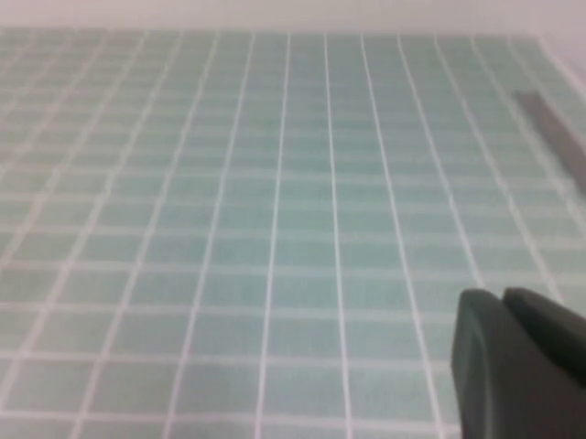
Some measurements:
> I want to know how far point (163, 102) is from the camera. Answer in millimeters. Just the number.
581
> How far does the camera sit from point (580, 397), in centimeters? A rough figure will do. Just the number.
8
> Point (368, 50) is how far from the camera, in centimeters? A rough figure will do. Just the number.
68
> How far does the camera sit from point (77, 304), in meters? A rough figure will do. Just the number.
0.36
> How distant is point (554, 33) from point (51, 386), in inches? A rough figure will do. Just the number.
27
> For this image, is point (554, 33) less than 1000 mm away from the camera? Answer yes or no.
yes
